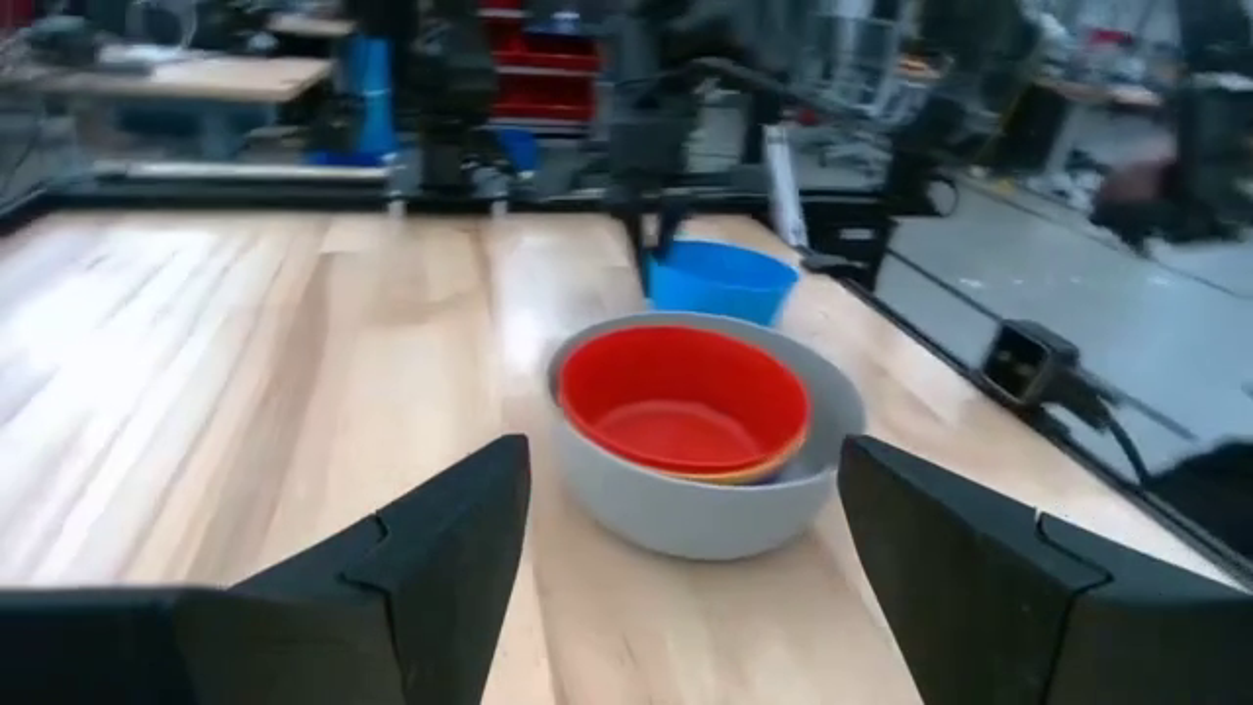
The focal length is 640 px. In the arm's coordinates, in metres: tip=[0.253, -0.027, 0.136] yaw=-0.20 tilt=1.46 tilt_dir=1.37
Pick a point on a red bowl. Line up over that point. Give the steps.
Red bowl: at (682, 400)
Spot straight below the gripper: below the picture
Error right in the picture ≈ 0.025 m
Error up in the picture ≈ 0.217 m
Picture right, in the arm's axes = (cos(yaw), sin(yaw)) = (cos(-0.20), sin(-0.20)) = (0.980, -0.199)
Picture up, in the arm's axes = (-sin(yaw), cos(yaw)) = (0.199, 0.980)
Move = error right × picture right + error up × picture up = 0.025 × (0.980, -0.199) + 0.217 × (0.199, 0.980) = (0.068, 0.208) m
Target = tip + move = (0.253, -0.027) + (0.068, 0.208) = (0.321, 0.181) m
Length of the move = √(0.068² + 0.208²) = 0.219 m
Already lined up (within 0.02 m)? 0.219 ≥ 0.02, so no
